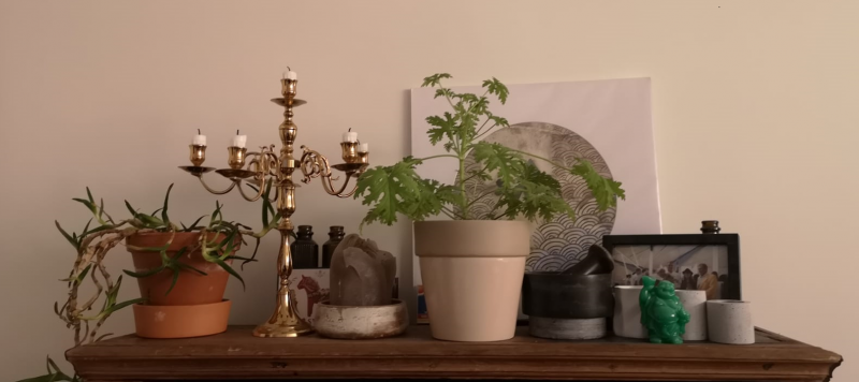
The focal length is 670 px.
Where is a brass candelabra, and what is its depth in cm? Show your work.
Location: (282, 196)
Opposite edges: (282, 81), (282, 336)
Size in pixels = 336 - 81 = 255 px
Real size: about 39.5 cm
Depth = focal length * real size / size in pixels = 670 * 39.5 / 255 = 103.8 cm
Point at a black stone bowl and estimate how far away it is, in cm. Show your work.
Location: (567, 295)
Opposite edges: (522, 293), (613, 297)
Size in pixels = sqrt((613 - 522)^2 + (297 - 293)^2) = 91 px
Real size: about 12.3 cm
Depth = focal length * real size / size in pixels = 670 * 12.3 / 91 = 90.6 cm
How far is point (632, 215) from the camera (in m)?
1.091
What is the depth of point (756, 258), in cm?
108.7
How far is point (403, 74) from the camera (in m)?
1.184
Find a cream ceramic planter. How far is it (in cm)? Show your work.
Location: (472, 276)
Opposite edges: (471, 220), (474, 340)
Size in pixels = sqrt((474 - 471)^2 + (340 - 220)^2) = 120 px
Real size: about 15.8 cm
Depth = focal length * real size / size in pixels = 670 * 15.8 / 120 = 88.2 cm
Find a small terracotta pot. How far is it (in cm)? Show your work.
Location: (187, 277)
Opposite edges: (128, 250), (224, 290)
Size in pixels = sqrt((224 - 128)^2 + (290 - 250)^2) = 104 px
Real size: about 14.8 cm
Depth = focal length * real size / size in pixels = 670 * 14.8 / 104 = 95.3 cm
